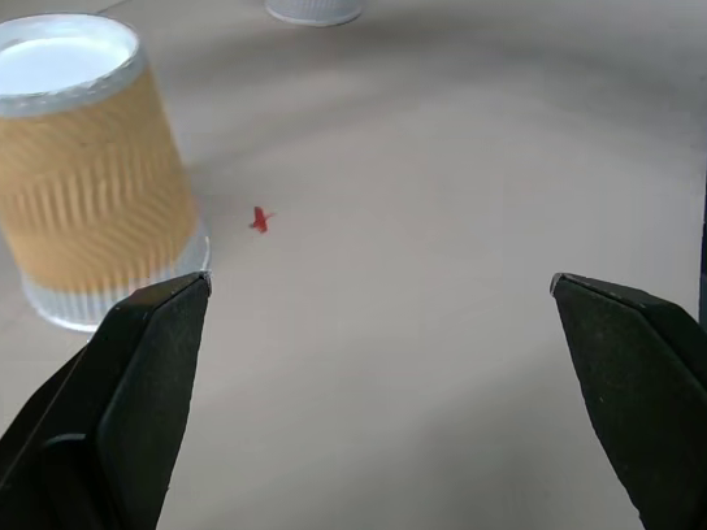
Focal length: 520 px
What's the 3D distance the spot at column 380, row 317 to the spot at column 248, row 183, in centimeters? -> 9.3 centimeters
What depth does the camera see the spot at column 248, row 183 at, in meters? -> 0.233 meters
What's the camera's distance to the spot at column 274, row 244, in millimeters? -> 208 millimeters
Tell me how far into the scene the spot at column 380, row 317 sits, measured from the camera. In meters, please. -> 0.185 meters
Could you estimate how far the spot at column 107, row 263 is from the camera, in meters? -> 0.165 meters
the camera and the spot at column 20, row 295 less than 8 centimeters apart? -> no
